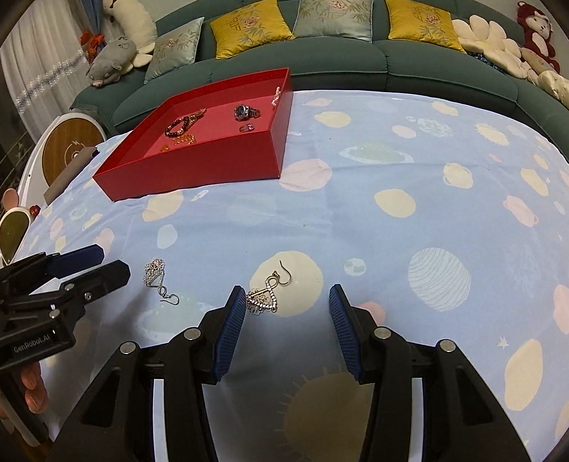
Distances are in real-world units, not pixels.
Between pixel x=122, y=175 and pixel x=268, y=359, what's the distance?
about 24.0 cm

Can you tell how far pixel x=448, y=98 is from the camera?
about 61.1 cm

Is it pixel x=238, y=242 or pixel x=365, y=324 that's closer to the camera?
pixel x=365, y=324

